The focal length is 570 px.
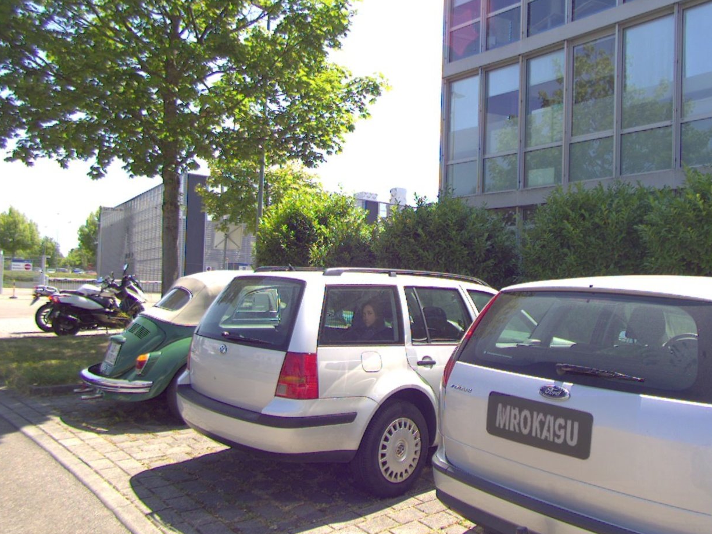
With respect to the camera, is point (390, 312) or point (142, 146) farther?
point (142, 146)

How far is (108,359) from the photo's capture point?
563 centimetres

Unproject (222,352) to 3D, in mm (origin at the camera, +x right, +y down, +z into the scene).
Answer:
(-874, 544, 3792)

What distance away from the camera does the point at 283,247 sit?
13.7m

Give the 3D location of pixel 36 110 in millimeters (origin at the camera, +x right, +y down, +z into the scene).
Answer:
(-5122, -2411, 9433)

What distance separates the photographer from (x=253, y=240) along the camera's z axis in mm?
14517

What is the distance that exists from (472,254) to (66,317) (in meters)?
8.06

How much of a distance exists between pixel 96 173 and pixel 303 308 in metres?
9.89

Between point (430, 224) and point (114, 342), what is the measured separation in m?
6.49

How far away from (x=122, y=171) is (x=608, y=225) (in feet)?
26.1

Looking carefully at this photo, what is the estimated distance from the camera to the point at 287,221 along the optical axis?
14.4 metres

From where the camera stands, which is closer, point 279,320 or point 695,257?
point 279,320

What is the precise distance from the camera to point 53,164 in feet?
34.9

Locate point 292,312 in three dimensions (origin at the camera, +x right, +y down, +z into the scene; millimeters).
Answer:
(-393, 270, 3571)

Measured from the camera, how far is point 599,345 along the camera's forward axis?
10.0ft

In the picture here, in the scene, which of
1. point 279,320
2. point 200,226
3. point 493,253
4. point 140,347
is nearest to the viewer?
point 279,320

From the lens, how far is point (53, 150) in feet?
34.4

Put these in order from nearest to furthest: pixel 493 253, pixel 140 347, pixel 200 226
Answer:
pixel 140 347, pixel 493 253, pixel 200 226

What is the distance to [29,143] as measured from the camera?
10.4 m

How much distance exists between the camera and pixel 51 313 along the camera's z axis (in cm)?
1144

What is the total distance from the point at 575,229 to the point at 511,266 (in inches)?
59.7

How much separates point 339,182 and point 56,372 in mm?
8753
